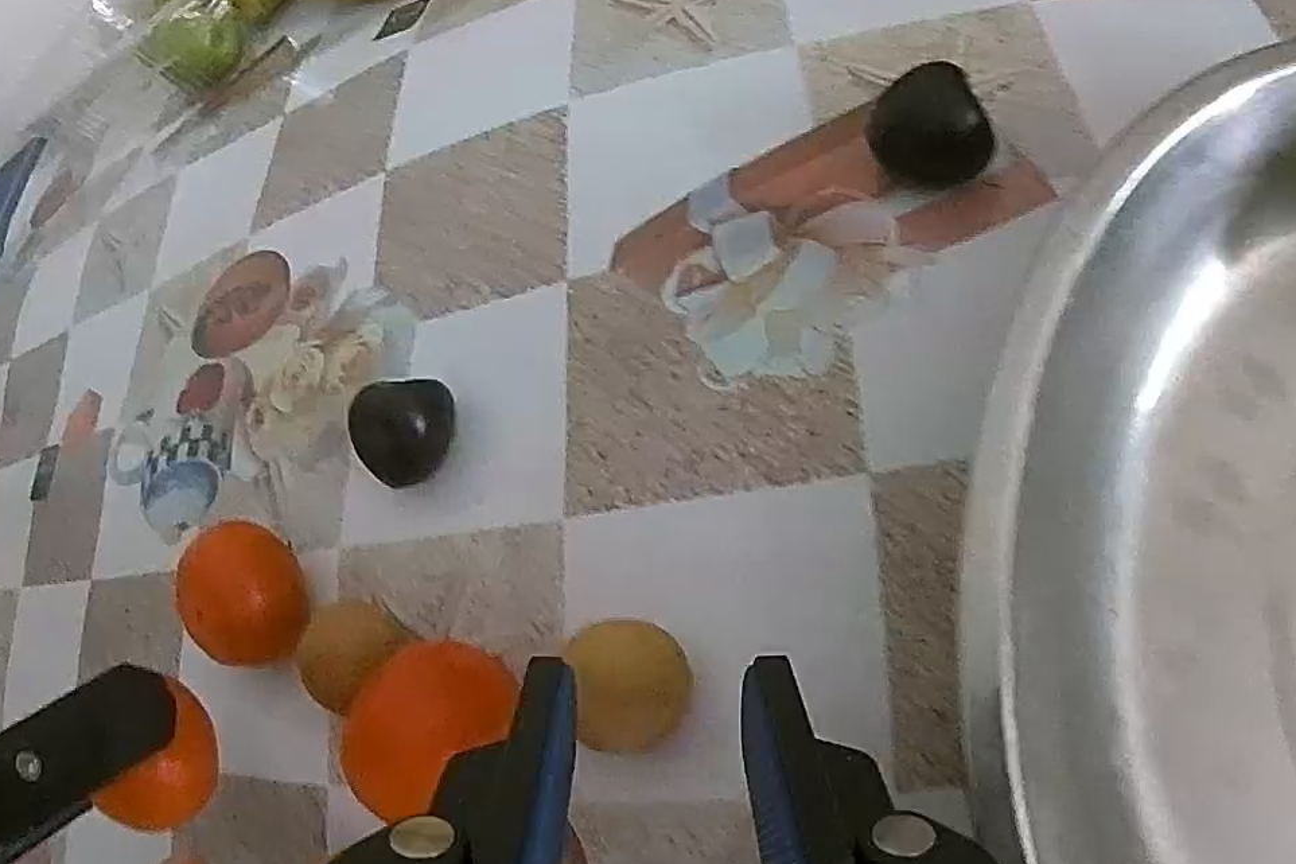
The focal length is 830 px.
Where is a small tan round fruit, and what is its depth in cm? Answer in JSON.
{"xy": [634, 672], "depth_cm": 14.7}
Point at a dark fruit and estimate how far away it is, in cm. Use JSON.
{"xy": [401, 423], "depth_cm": 18.4}
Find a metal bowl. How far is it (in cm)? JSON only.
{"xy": [1254, 508], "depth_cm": 12.5}
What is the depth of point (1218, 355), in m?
0.134
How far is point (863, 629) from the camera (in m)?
0.149
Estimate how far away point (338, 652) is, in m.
0.169
